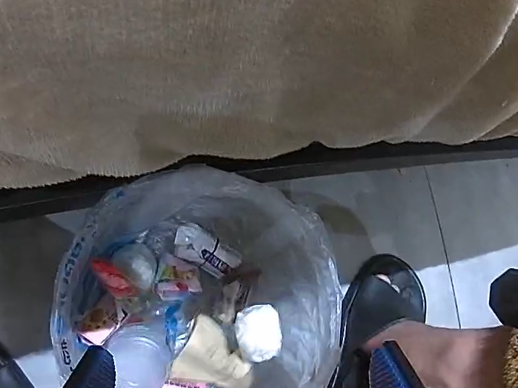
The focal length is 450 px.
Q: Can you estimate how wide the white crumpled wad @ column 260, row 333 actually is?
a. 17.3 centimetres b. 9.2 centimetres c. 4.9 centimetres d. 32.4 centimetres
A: c
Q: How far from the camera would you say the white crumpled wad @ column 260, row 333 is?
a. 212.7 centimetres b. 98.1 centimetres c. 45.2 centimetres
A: c
